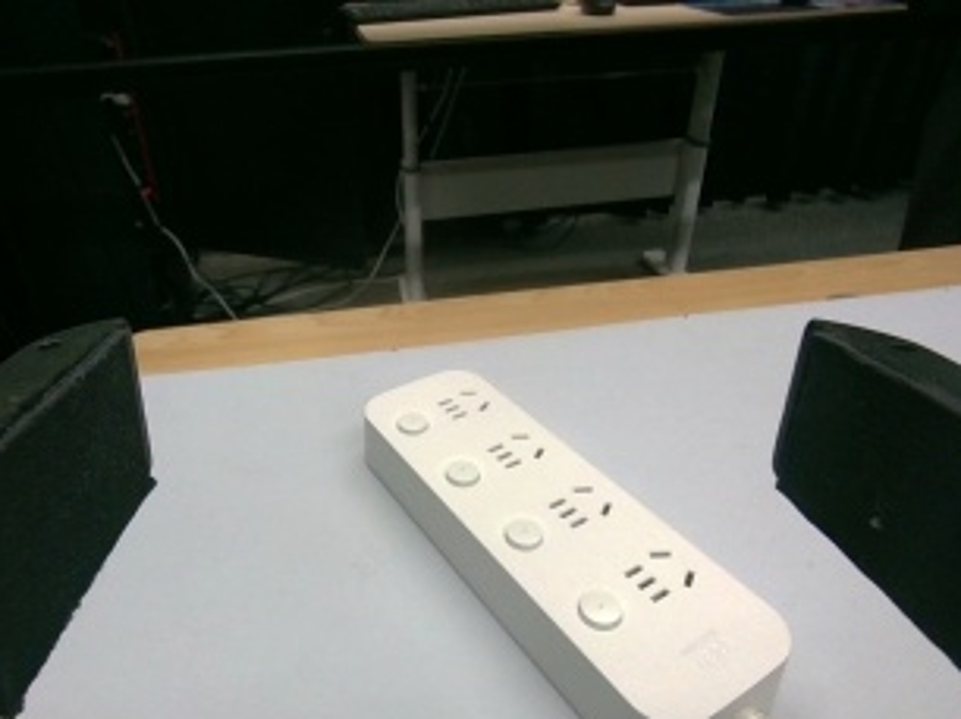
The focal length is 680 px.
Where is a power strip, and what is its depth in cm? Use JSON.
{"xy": [657, 645], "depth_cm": 22.7}
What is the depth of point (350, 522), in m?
0.32
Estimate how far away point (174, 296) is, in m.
1.90
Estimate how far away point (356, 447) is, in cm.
37.0
